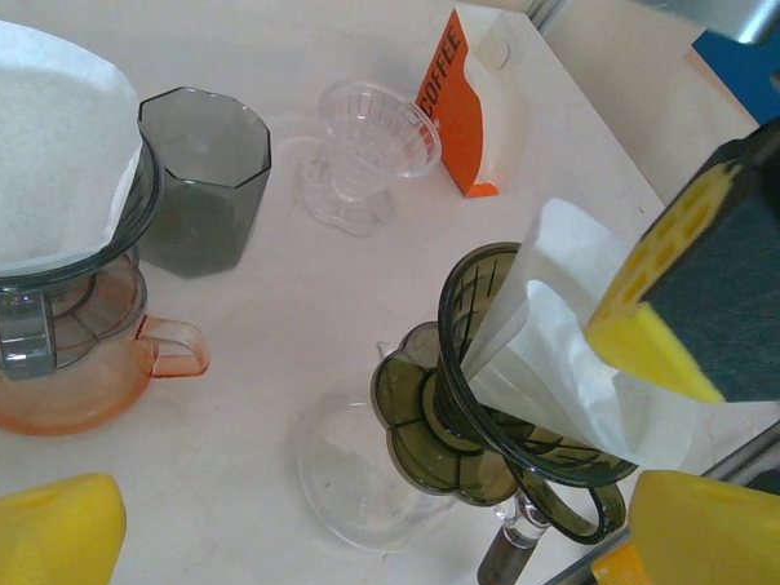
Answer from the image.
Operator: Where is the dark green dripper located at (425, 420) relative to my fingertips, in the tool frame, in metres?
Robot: right: 0.026 meters, down: 0.084 meters, forward: 0.131 meters
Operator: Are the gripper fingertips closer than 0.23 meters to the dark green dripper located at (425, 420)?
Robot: yes
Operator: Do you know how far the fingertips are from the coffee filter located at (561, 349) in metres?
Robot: 0.099 meters
